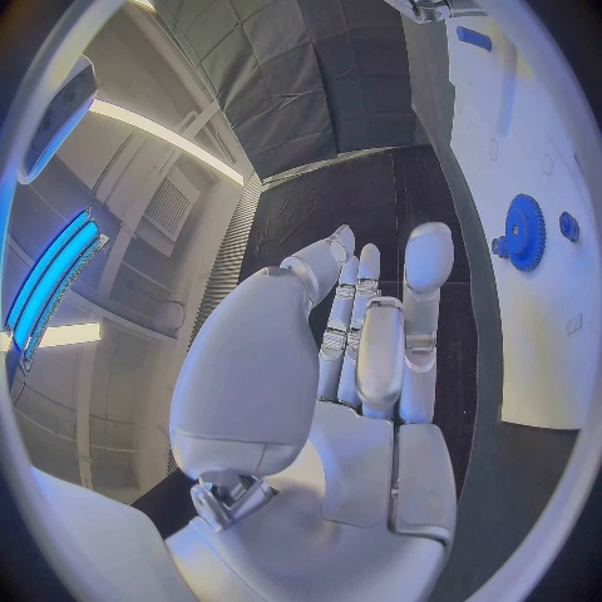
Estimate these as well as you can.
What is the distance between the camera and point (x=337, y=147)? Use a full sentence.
Point (x=337, y=147) has a depth from the camera of 107.7 cm.
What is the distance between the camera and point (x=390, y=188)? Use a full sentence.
Point (x=390, y=188) has a depth from the camera of 88.3 cm.
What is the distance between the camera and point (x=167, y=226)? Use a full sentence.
Point (x=167, y=226) has a depth from the camera of 140.2 cm.
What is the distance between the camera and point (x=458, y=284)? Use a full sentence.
Point (x=458, y=284) has a depth from the camera of 60.3 cm.
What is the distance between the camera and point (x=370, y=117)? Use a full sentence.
Point (x=370, y=117) has a depth from the camera of 83.8 cm.
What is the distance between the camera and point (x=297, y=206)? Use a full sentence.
Point (x=297, y=206) has a depth from the camera of 117.4 cm.
